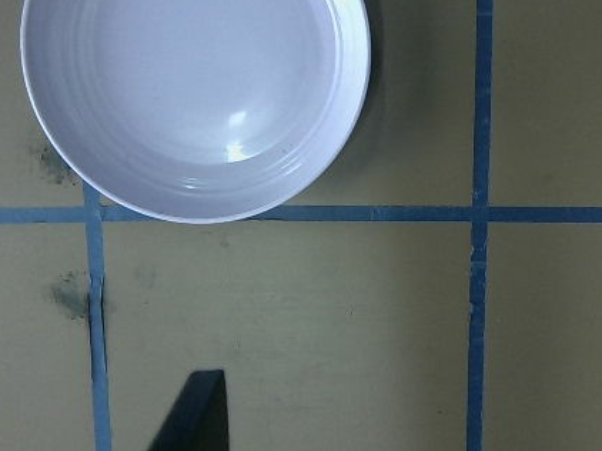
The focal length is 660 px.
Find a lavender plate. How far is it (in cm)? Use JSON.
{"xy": [199, 43], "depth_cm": 39.8}
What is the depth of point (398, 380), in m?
0.42
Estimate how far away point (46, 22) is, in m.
0.38
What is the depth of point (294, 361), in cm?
42.2
